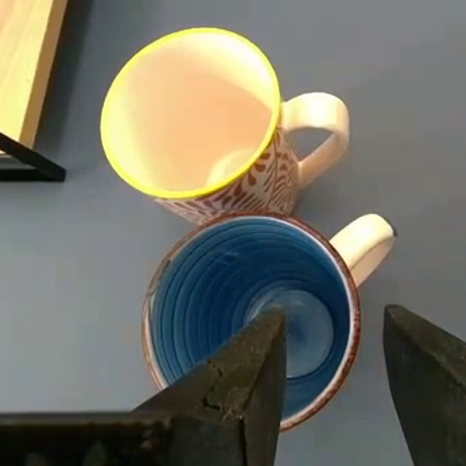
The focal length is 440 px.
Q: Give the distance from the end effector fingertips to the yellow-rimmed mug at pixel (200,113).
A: The gap is 165 mm.
